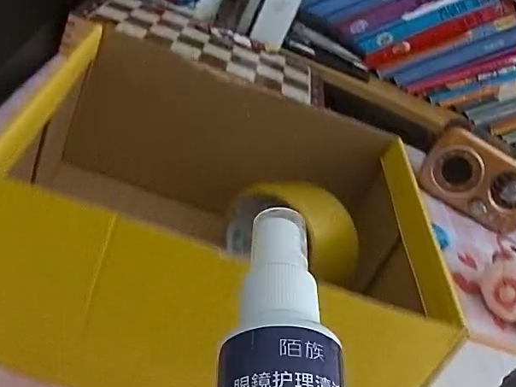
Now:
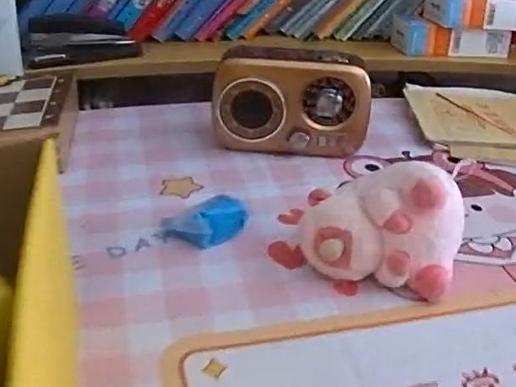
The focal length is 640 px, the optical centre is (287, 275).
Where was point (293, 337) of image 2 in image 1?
[468, 339]
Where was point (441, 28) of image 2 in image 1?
out of view
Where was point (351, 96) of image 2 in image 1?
out of view
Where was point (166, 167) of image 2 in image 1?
hidden
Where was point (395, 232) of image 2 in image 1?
out of view
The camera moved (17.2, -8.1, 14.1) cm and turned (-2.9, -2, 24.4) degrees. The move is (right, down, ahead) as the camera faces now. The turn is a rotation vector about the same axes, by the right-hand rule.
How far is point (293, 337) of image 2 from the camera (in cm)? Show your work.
Same point in image 1: (468, 339)
Lens distortion: too large to triangulate
Depth ≈ 38.4 cm
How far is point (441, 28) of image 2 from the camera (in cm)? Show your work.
Same point in image 1: out of view, so can't triangulate
Depth ≈ 71.1 cm
